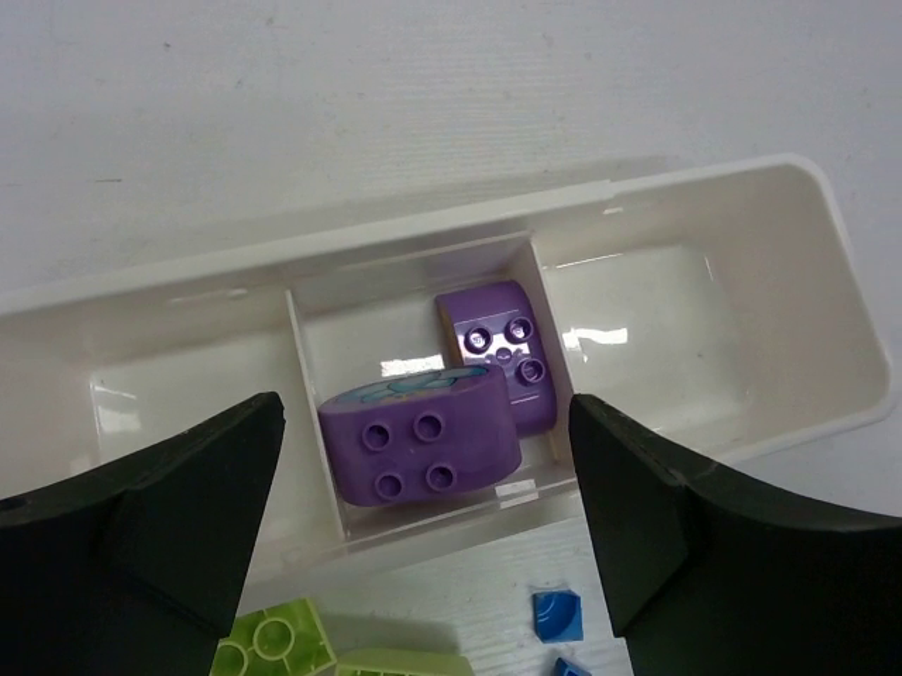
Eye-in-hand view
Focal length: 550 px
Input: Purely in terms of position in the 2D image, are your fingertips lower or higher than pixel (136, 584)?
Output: higher
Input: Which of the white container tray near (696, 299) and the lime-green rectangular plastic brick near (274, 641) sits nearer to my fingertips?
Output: the lime-green rectangular plastic brick
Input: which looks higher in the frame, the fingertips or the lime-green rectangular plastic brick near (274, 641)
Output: the fingertips
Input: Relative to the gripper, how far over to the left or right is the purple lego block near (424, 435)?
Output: 0.003 metres to the left
